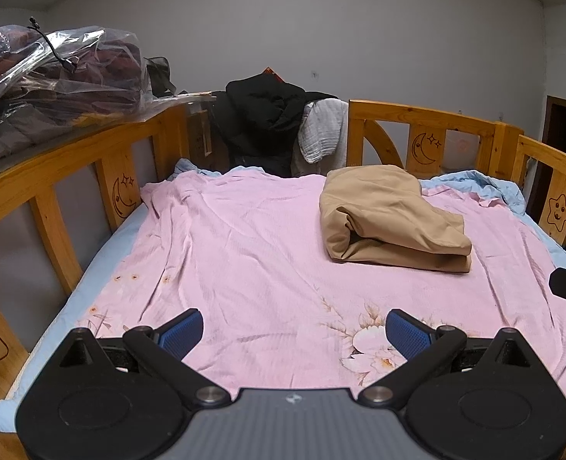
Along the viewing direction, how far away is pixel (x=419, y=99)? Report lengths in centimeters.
203 centimeters
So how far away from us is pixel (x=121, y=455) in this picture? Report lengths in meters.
0.03 meters
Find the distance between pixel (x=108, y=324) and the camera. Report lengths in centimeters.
32 centimeters
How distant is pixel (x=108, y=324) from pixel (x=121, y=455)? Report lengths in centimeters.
36 centimeters
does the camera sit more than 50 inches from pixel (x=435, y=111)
no
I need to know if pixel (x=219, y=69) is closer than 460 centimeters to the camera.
yes
